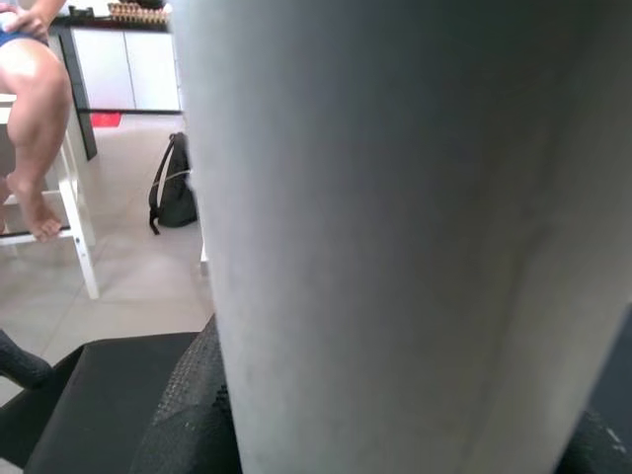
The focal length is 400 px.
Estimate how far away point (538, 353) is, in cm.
5.6
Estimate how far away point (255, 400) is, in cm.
6.5
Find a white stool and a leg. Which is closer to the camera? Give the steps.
White stool: pixel (80, 231), depth ≈ 120.1 cm
Leg: pixel (34, 74), depth ≈ 90.4 cm
Compare the depths: 90.4 < 120.1
Closer: leg
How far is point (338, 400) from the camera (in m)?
0.060
